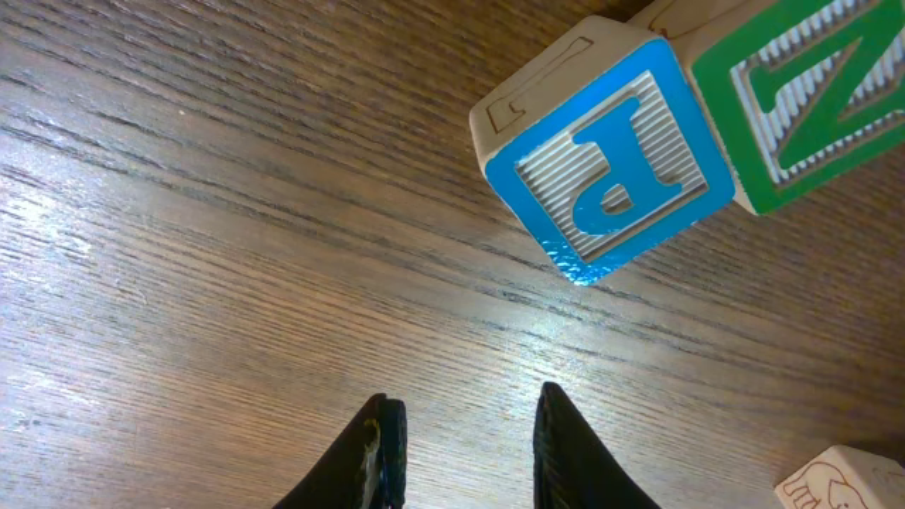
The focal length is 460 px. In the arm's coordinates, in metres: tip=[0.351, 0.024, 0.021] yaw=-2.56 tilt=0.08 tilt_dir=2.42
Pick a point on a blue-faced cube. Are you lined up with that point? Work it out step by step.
Blue-faced cube: at (601, 161)
Spot straight below the gripper: (446, 321)
Gap right in the image ≈ 0.023 m
Gap up in the image ≈ 0.055 m
Image right, in the arm's axes = (cos(yaw), sin(yaw)) = (cos(-2.56), sin(-2.56)) = (-0.836, -0.549)
Image up, in the arm's axes = (-sin(yaw), cos(yaw)) = (0.549, -0.836)
Move = gap right × image right + gap up × image up = 0.023 × (-0.836, -0.549) + 0.055 × (0.549, -0.836) = (0.011, -0.059) m
New position = tip + move = (0.351, 0.024) + (0.011, -0.059) = (0.362, -0.035) m
Length of the move = √(0.011² + (-0.059)²) = 0.060 m
Lined up (within 0.02 m)? 0.060 ≥ 0.02, so no
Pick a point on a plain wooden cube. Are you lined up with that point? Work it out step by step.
Plain wooden cube: at (853, 480)
Spot straight below the gripper: (446, 321)
Gap right in the image ≈ 0.130 m
Gap up in the image ≈ -0.058 m
Image right, in the arm's axes = (cos(yaw), sin(yaw)) = (cos(-2.56), sin(-2.56)) = (-0.836, -0.549)
Image up, in the arm's axes = (-sin(yaw), cos(yaw)) = (0.549, -0.836)
Move = gap right × image right + gap up × image up = 0.130 × (-0.836, -0.549) + (-0.058) × (0.549, -0.836) = (-0.141, -0.023) m
New position = tip + move = (0.351, 0.024) + (-0.141, -0.023) = (0.210, 0.001) m
Length of the move = √((-0.141)² + (-0.023)²) = 0.143 m
Lined up (within 0.02 m)? 0.143 ≥ 0.02, so no
